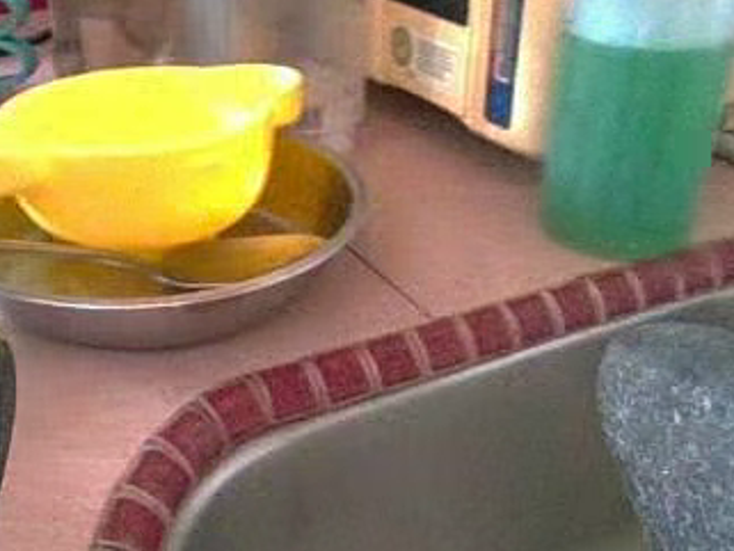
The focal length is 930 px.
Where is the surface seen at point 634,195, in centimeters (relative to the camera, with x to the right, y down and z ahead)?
(9.7, -2.9, 35.3)

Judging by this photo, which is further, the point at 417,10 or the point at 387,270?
the point at 417,10

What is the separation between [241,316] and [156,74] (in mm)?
143

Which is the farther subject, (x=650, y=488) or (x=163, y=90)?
(x=163, y=90)

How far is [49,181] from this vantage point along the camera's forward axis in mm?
305

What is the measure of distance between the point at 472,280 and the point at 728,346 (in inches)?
10.24

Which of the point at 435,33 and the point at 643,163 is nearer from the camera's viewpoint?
the point at 643,163

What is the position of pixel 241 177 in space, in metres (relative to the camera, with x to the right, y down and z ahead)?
(-0.045, -0.035, 0.325)

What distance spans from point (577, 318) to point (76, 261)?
181 mm

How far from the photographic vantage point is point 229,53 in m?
0.41

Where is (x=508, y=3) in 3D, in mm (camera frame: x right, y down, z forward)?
(56, -109, 381)

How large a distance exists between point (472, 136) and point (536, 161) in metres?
0.07

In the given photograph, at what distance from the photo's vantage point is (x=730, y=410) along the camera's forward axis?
0.08m

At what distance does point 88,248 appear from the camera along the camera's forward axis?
12.59 inches

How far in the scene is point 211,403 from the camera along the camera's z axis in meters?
0.28

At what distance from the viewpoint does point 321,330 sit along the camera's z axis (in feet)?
1.04

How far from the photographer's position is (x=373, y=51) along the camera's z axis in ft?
1.56

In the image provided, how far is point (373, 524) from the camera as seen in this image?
320 mm

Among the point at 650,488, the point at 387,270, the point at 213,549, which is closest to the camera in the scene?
the point at 650,488

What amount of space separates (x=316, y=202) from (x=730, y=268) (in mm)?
161

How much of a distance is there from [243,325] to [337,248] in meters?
0.04

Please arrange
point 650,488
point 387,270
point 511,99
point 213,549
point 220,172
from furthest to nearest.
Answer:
1. point 511,99
2. point 387,270
3. point 220,172
4. point 213,549
5. point 650,488

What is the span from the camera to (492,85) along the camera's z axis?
403 millimetres
